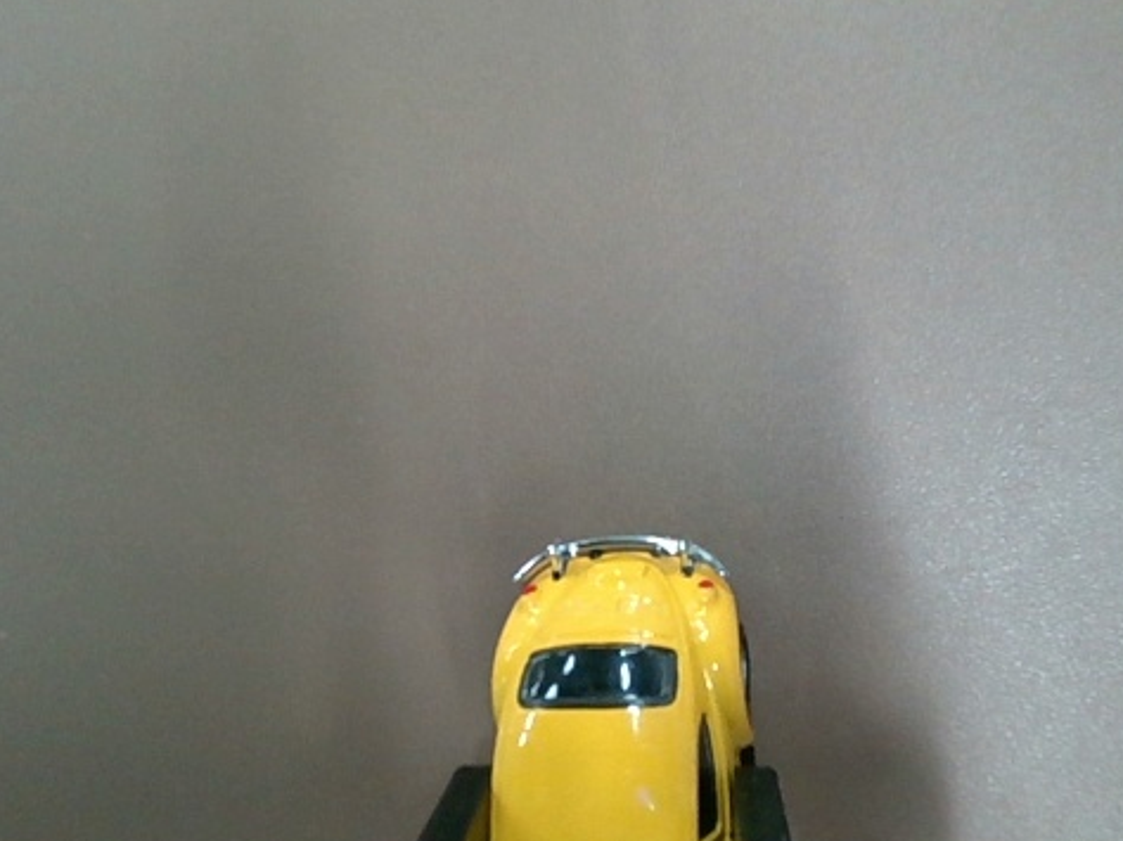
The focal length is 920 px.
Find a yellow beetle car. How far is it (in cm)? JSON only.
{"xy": [619, 683], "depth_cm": 14.2}
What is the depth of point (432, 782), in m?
0.182
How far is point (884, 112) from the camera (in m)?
0.180
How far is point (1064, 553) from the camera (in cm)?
16.7
